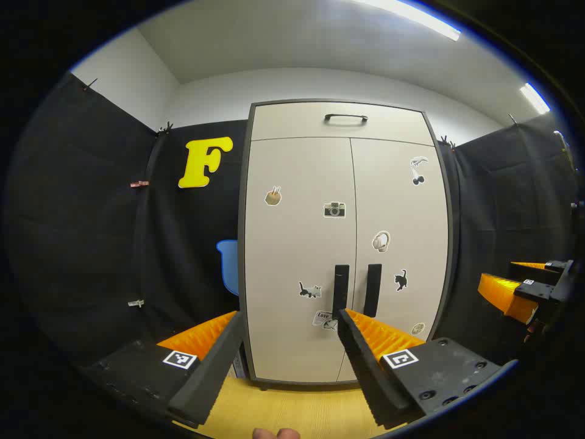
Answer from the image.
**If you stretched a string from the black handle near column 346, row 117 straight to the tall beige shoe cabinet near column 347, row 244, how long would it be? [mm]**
391 mm

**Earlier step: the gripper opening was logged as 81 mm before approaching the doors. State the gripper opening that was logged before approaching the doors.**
81 mm

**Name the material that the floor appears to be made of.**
Light wood

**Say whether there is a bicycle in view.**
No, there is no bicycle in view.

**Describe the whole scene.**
A tall beige cabinet with dark edges and black handles stands against black fabric, with several stickers on its doors. A yellow letter F hangs to its left, and a blue object is partly visible beside it. Gripper jaws with orange parts and black-and-white markers reach in from below, and another similar gripper is at the right.

